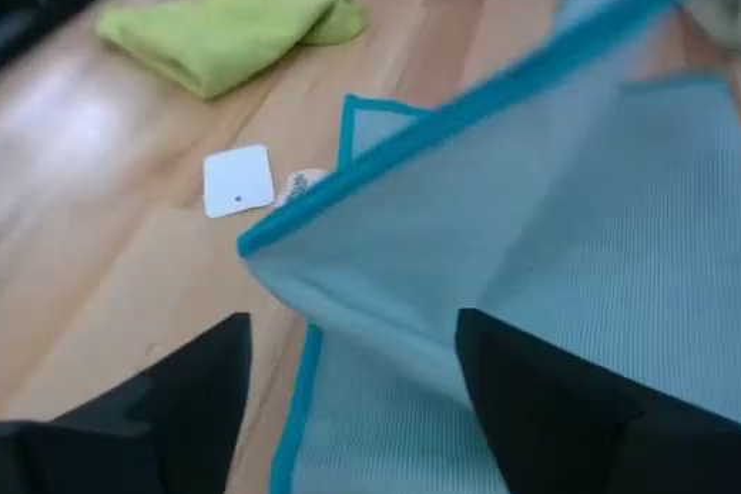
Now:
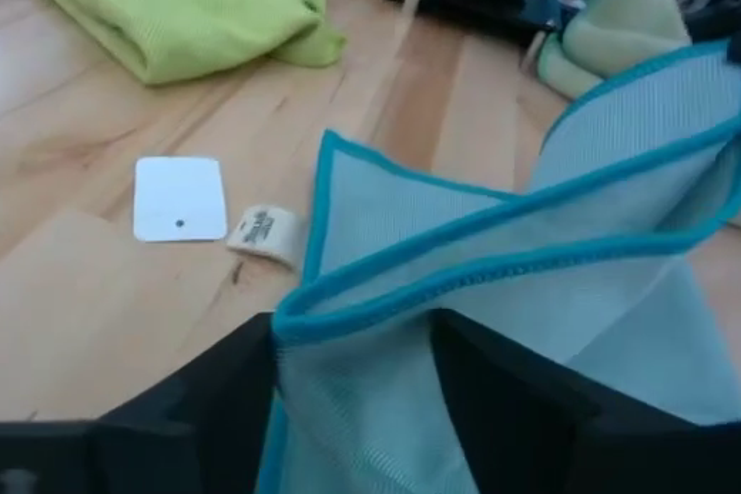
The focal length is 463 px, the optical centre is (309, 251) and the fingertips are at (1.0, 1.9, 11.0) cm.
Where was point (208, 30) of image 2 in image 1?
[243, 40]
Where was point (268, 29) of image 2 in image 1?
[293, 21]
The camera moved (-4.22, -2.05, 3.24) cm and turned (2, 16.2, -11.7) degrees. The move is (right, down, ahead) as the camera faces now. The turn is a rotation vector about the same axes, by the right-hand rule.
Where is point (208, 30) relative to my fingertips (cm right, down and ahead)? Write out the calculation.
In image 1: (243, 40)
Lens distortion: small
Without the rotation = (243, 40) rotated by (-2, -16.2, 11.7) degrees = (150, 22)
Parallax in x = 150 - 208 = -58 px
Pixels from centre = 150 - 309 = -159 px
Depth = (focal length * move right - pixels from centre * move ahead) / parallax = (463 * (-4.22) - (-159) * 3.24) / (-58) = (-1953.86 - (-515.16)) / (-58) = -1438.7 / (-58) = 24.8 cm
Right of the camera = (x - centre x) * depth / focal length = (208 - 309) * 24.8 / 463 = -5.4 cm
Down from the camera = (y - centre y) * depth / focal length = (30 - 251) * 24.8 / 463 = -11.8 cm
Offset = (right, down, depth) - fingertips = (-5.4, -11.8, 24.8) - (1.0, 1.9, 11.0) = (-6.4, -13.7, 13.8) cm
Would the fingertips close on that exact spot? no
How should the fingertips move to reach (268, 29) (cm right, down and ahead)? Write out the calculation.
In image 1: (293, 21)
Lens distortion: small
Without the rotation = (293, 21) rotated by (-2, -16.2, 11.7) degrees = (207, 21)
Parallax in x = 207 - 268 = -61 px
Pixels from centre = 207 - 309 = -102 px
Depth = (focal length * move right - pixels from centre * move ahead) / parallax = (463 * (-4.22) - (-102) * 3.24) / (-61) = (-1953.86 - (-330.48)) / (-61) = -1623.38 / (-61) = 26.6 cm
Right of the camera ≈ -2.3 cm
Down from the camera ≈ -12.9 cm
Offset = (right, down, depth) - fingertips = (-2.3, -12.9, 26.6) - (1.0, 1.9, 11.0) = (-3.3, -14.8, 15.6) cm
Would the fingertips close on that exact spot? no
